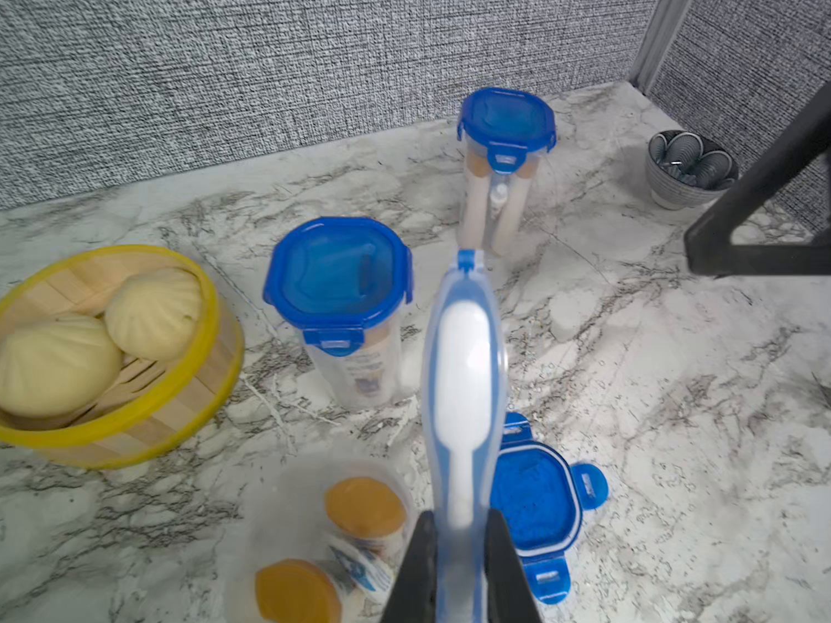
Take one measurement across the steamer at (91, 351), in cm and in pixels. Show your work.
Real size ≈ 17.2 cm
Edge pixels: (36, 273), (164, 453)
Apparent size = √((164 - 36)² + (453 - 273)²) = 221 px
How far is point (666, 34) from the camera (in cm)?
64.8
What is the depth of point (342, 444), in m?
0.31
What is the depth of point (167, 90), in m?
0.43
